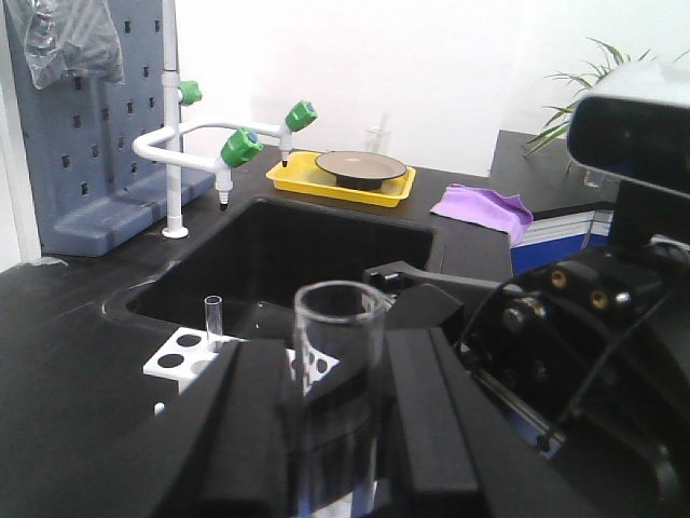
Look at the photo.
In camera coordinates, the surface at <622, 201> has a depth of 197 mm.
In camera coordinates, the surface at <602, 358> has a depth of 175 mm.
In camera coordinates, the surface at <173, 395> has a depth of 582 mm.
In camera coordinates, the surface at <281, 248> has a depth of 1176 mm.
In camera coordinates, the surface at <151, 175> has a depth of 1073 mm.
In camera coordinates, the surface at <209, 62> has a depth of 1317 mm.
